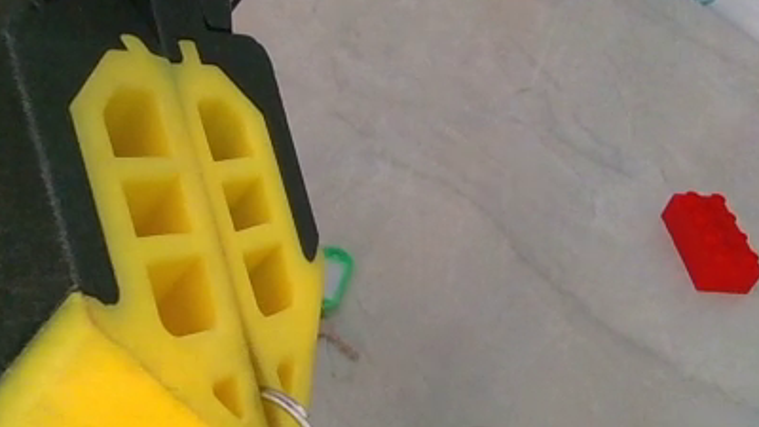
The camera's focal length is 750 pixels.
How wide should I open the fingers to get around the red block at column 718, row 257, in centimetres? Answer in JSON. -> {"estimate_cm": 3.5}
